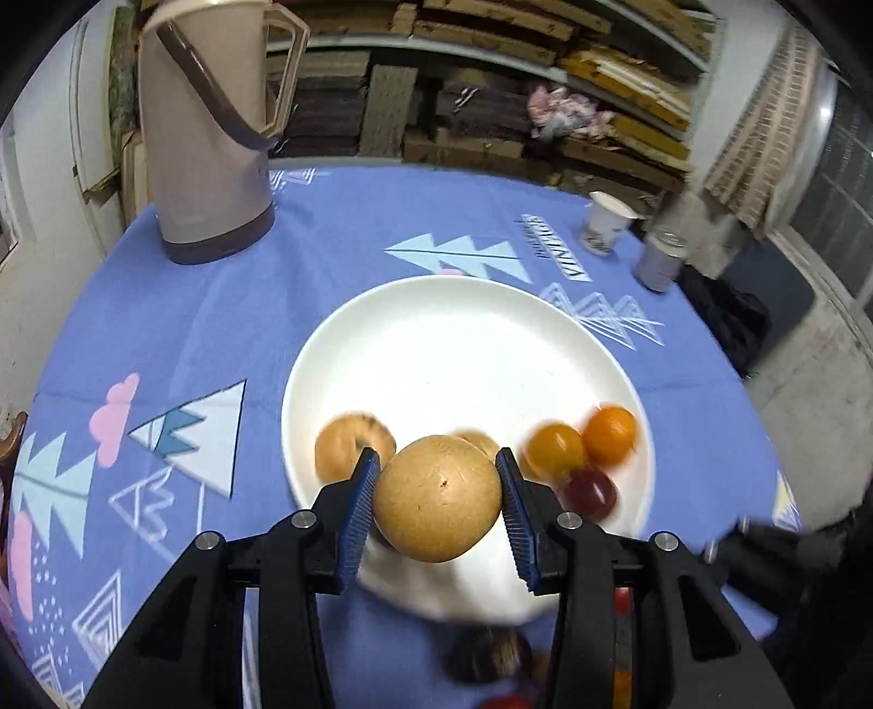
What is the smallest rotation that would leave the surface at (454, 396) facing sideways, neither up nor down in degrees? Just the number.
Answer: 88
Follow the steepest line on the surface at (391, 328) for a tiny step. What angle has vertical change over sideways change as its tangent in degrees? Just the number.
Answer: 29
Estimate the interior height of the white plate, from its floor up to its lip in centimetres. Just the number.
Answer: 3.1
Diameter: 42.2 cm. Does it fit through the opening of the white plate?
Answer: no
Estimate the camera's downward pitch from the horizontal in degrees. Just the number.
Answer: 49
